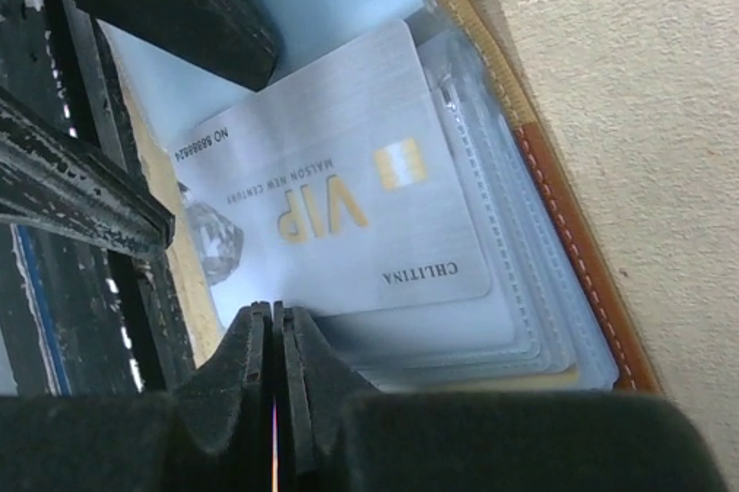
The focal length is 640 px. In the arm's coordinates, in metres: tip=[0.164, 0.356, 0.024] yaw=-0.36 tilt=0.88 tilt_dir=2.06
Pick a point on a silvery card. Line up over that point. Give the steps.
Silvery card: pixel (319, 180)
Spot straight below the gripper: (333, 307)
Error right in the image: about 0.007 m, ignoring height (the point only appears left of the landing spot because of the viewpoint)
Error up in the image: about 0.036 m
Image right, in the arm's axes = (cos(yaw), sin(yaw)) = (cos(-0.36), sin(-0.36)) = (0.936, -0.352)
Image up, in the arm's axes = (-sin(yaw), cos(yaw)) = (0.352, 0.936)
Move = error right * image right + error up * image up = 0.007 * (0.936, -0.352) + 0.036 * (0.352, 0.936) = (0.019, 0.031) m
New position = tip + move = (0.164, 0.356) + (0.019, 0.031) = (0.183, 0.387) m
Distance to move = sqrt(0.019^2 + 0.031^2) = 0.036 m
Lined up to begin with (within 0.02 m)? 0.036 >= 0.02, so no
